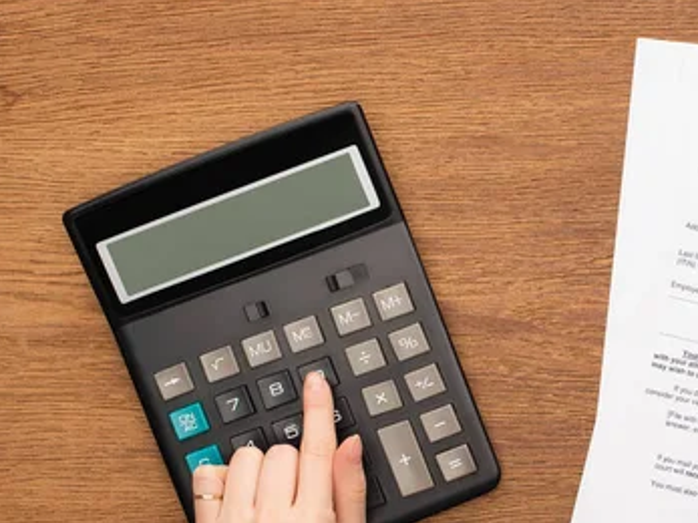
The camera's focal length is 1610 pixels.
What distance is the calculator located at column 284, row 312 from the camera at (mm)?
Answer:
777mm
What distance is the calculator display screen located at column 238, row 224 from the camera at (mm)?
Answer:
774mm
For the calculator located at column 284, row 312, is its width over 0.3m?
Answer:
No
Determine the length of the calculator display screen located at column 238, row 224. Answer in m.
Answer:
0.133m
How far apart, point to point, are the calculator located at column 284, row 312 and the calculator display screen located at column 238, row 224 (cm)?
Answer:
4.8cm
